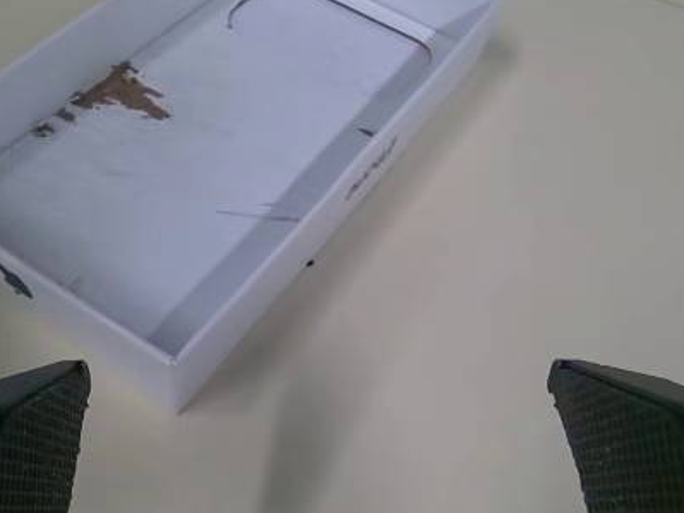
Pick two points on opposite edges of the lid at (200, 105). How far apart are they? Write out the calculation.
Actual size ≈ 10.8 cm
Edges: (86, 13), (343, 221)
Apparent size = √((343 - 86)² + (221 - 13)²) = 331 px
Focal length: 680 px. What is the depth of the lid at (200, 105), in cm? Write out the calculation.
Distance = focal length × actual size / apparent size = 680 × 10.8 / 331 = 22.2 cm
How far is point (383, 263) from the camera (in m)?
0.207
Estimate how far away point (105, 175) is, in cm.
21.4
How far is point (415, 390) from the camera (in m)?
0.184
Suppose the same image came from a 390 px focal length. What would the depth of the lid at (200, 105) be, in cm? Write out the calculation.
Distance = focal length × actual size / apparent size = 390 × 10.8 / 331 = 12.7 cm
